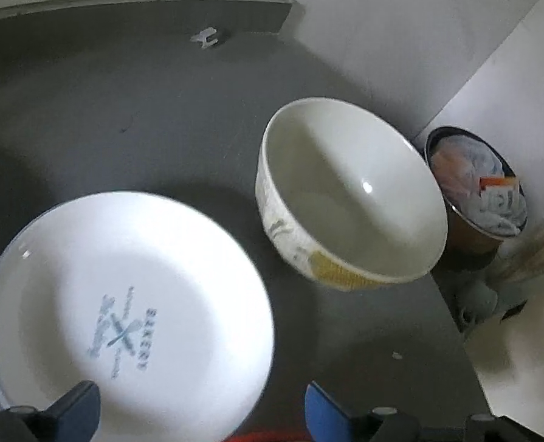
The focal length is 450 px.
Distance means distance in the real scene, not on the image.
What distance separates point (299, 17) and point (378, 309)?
1.145 ft

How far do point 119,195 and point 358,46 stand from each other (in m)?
0.46

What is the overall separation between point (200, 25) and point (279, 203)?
0.26 metres

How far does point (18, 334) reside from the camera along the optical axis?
0.711ft

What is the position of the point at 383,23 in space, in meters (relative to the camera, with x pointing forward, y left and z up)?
(0.576, -0.160, 0.273)

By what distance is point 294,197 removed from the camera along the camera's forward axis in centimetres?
36.5

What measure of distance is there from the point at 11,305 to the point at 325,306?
0.21 meters

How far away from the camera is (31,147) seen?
301 mm

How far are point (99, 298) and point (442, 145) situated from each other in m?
0.63

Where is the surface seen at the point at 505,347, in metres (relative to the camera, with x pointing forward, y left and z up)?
(0.498, -0.296, -0.145)

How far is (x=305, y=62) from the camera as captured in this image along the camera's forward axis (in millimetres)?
586

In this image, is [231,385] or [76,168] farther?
[76,168]

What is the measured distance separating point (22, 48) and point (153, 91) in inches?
4.93

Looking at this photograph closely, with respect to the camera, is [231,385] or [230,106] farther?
[230,106]

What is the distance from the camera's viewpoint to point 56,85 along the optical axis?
1.113ft

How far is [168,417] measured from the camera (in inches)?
9.27

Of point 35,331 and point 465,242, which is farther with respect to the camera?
point 465,242

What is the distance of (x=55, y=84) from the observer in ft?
1.11

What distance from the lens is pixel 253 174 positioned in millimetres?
366

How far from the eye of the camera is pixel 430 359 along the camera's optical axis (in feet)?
1.12

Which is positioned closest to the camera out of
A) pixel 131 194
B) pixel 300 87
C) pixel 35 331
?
pixel 35 331

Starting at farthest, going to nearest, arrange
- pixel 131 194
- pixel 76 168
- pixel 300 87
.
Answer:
pixel 300 87, pixel 76 168, pixel 131 194

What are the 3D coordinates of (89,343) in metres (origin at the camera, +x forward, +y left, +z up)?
(0.242, 0.105, -0.070)
